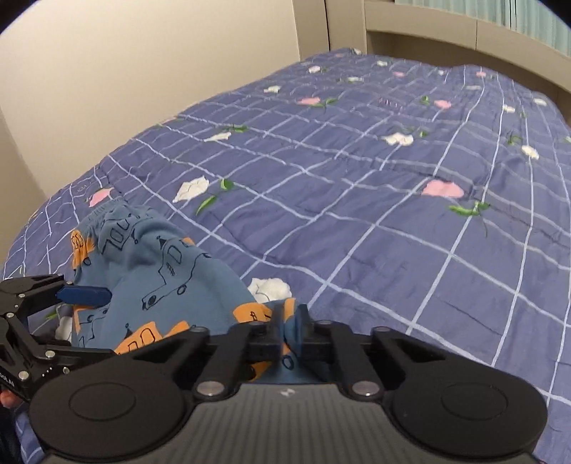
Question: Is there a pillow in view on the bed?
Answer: No, there's no pillow in view.

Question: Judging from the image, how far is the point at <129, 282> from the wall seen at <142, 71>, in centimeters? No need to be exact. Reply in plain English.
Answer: Somewhere around 131 centimeters.

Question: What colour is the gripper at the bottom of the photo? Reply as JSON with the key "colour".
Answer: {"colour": "black"}

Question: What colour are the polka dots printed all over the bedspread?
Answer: It has lines and flowers, not polka dots.

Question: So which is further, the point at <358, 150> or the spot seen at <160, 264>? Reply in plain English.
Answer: I think the point at <358, 150>.

